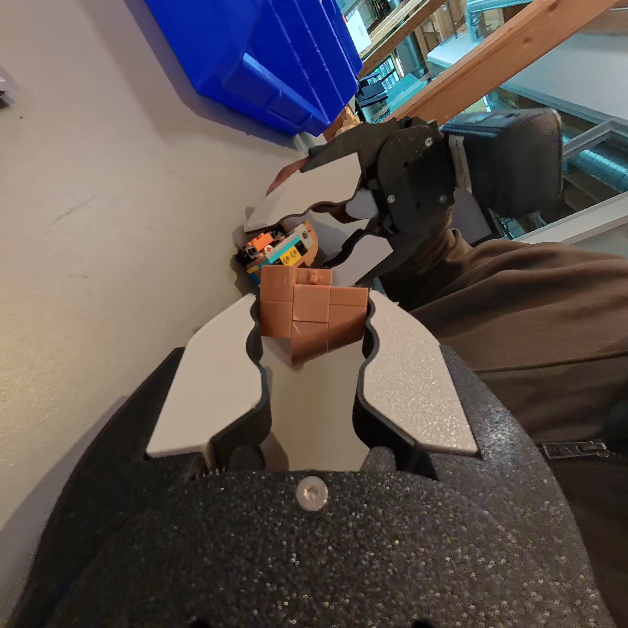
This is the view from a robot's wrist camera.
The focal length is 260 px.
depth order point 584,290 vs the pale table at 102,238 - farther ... point 584,290
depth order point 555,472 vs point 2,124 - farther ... point 555,472
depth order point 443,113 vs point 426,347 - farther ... point 443,113
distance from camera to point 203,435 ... 6 centimetres
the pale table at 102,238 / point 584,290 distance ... 41 centimetres
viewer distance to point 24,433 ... 8 centimetres
